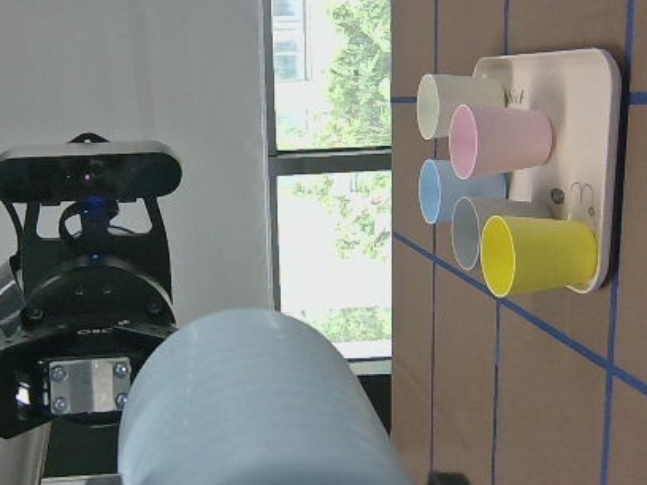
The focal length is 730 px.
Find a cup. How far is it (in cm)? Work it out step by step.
Pixel: (528, 252)
Endpoints: (539, 219), (539, 290)
Apparent size = 290 - 219 = 71 px
Physical size ≈ 6.5 cm
Depth = focal length × physical size / apparent size = 730 × 6.5 / 71 = 66.8 cm
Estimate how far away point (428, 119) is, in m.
0.850
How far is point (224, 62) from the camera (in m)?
2.341
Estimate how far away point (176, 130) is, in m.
2.382
